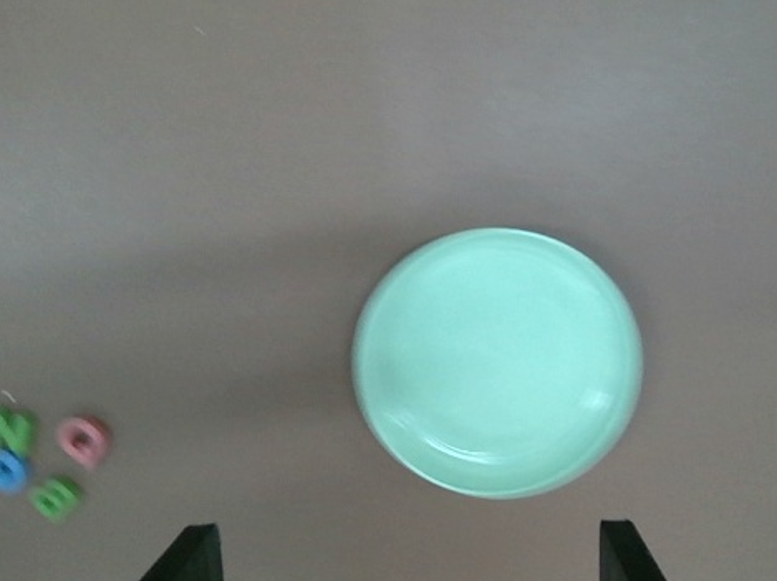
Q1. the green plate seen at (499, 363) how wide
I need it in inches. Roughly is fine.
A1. 8

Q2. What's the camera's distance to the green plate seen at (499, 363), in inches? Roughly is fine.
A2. 19

